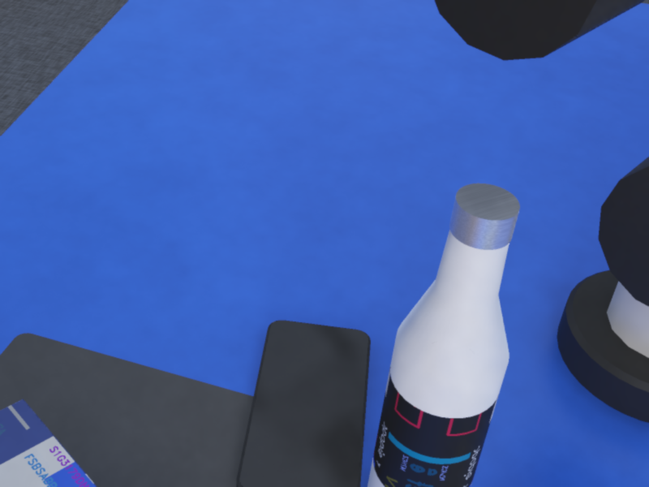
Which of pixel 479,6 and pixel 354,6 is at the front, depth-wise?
pixel 479,6
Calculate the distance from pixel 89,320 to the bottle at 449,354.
32.0 cm
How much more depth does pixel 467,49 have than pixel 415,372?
63.4 cm
